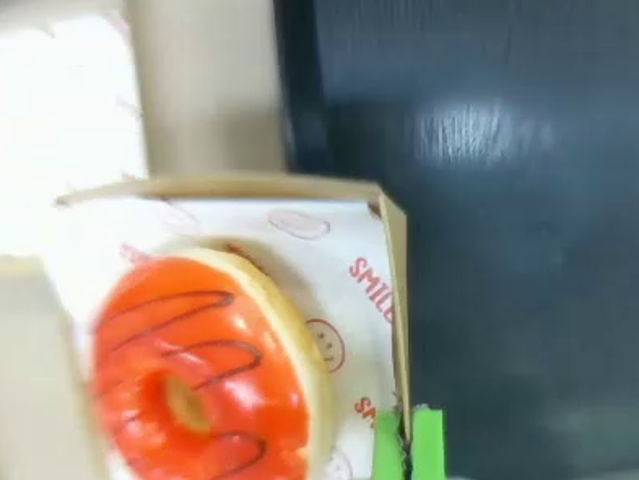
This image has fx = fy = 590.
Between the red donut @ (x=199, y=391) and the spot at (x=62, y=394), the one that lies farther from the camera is the spot at (x=62, y=394).
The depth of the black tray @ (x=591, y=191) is 30.4 centimeters.
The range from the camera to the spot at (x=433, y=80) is 29.8 centimeters.
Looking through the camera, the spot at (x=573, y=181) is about 30.3 centimeters away.
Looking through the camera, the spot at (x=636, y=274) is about 31.3 centimeters away.
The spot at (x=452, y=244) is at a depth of 31.8 centimeters.
